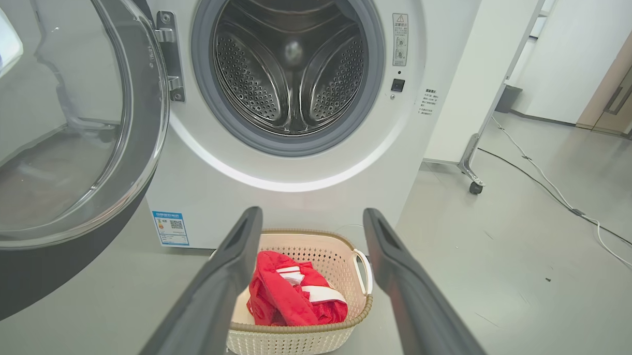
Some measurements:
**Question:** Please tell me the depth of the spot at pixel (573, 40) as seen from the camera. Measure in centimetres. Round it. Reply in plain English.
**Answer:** Measured from the camera, the spot at pixel (573, 40) is 254 centimeters away.

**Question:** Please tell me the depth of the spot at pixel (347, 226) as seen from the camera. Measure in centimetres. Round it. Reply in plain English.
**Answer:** Measured from the camera, the spot at pixel (347, 226) is 62 centimeters away.

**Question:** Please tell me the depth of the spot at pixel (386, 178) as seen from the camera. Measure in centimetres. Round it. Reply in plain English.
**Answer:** Measured from the camera, the spot at pixel (386, 178) is 55 centimeters away.

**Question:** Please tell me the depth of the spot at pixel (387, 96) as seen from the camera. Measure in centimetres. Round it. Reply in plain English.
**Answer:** Measured from the camera, the spot at pixel (387, 96) is 48 centimeters away.

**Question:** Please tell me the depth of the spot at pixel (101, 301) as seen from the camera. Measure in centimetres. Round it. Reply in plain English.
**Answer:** Measured from the camera, the spot at pixel (101, 301) is 51 centimeters away.

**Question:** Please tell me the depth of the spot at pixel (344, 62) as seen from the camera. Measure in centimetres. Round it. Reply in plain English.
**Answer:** Measured from the camera, the spot at pixel (344, 62) is 77 centimeters away.

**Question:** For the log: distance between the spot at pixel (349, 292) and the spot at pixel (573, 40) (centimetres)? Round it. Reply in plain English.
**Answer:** As the crow flies, the spot at pixel (349, 292) to the spot at pixel (573, 40) is 372 centimeters.

